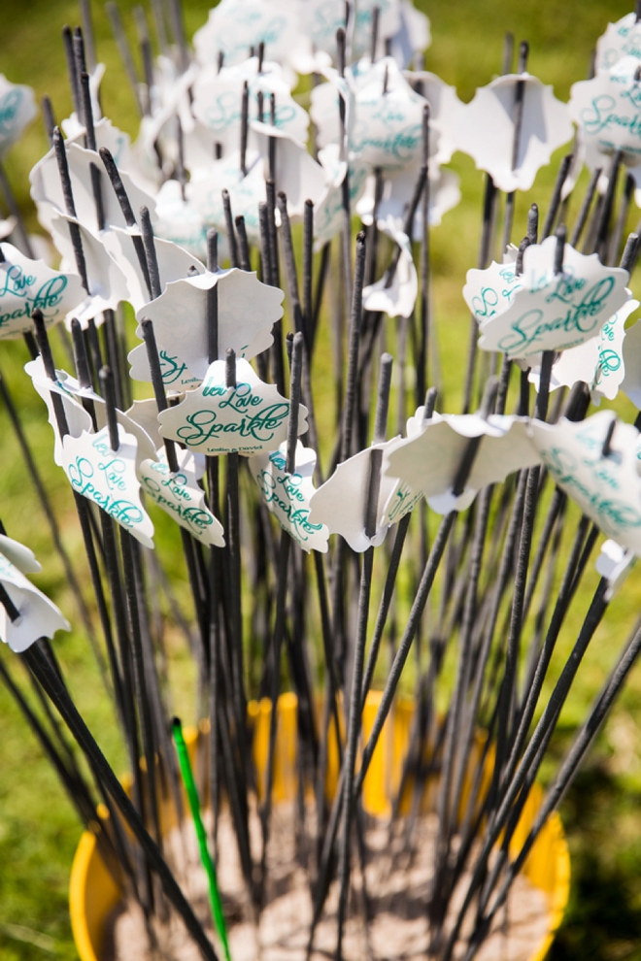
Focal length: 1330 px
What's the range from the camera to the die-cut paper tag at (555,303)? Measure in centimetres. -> approx. 50.2 centimetres
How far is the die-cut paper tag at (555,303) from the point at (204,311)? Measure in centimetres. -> approx. 14.8 centimetres
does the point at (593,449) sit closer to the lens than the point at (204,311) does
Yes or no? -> yes
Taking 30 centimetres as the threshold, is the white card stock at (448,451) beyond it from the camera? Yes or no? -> yes
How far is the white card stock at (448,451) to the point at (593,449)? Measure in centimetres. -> approx. 5.5 centimetres
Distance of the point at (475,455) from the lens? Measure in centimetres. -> approx. 50.0 centimetres
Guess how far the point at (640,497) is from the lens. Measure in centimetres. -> approx. 47.7 centimetres
